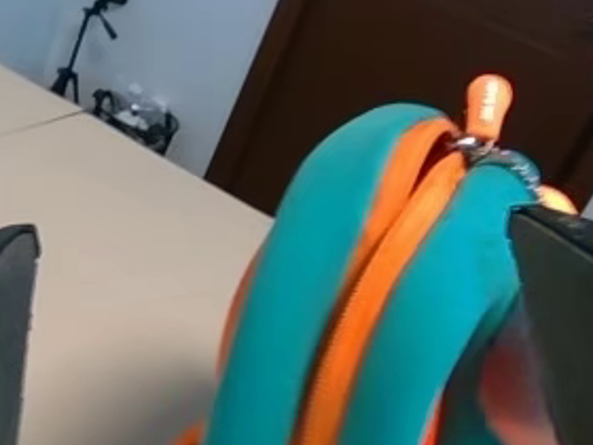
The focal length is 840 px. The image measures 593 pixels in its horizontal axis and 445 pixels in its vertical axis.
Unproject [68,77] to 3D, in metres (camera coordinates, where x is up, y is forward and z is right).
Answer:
(0.480, 2.714, -0.753)

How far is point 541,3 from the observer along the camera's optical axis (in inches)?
89.23

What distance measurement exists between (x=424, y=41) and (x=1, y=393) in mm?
2363

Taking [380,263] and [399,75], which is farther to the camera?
[399,75]

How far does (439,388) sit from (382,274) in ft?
0.107

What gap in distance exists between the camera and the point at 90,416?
0.450 m

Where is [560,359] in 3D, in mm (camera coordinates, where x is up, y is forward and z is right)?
(-17, 110, 33)

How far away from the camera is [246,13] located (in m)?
2.507

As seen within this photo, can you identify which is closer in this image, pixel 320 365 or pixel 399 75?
pixel 320 365

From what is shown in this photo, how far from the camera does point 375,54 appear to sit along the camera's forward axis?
2.420 m

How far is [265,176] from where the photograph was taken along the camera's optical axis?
2619 mm

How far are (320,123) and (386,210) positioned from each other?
230.6 cm

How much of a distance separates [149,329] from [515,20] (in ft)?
6.445

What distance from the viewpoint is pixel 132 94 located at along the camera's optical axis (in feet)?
8.773

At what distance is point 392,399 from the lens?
214 millimetres

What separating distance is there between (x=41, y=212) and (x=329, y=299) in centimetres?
44.2

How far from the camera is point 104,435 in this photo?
1.451 ft

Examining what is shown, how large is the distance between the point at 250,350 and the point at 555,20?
2230 mm

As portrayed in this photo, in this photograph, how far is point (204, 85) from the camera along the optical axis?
2.615 m

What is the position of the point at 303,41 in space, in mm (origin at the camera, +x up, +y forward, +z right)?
(528, 2458, 18)
